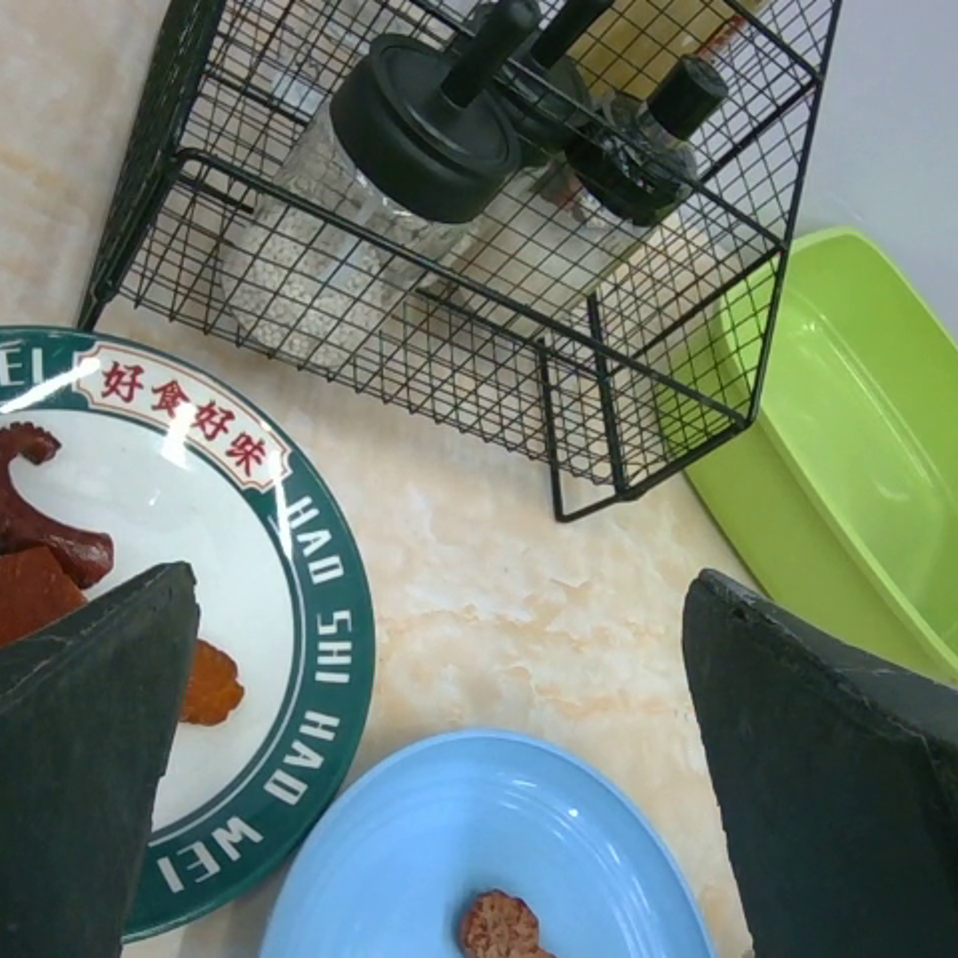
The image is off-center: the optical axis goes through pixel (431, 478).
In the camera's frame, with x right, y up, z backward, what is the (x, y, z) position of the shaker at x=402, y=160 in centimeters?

(-0.9, 10.0, -26.9)

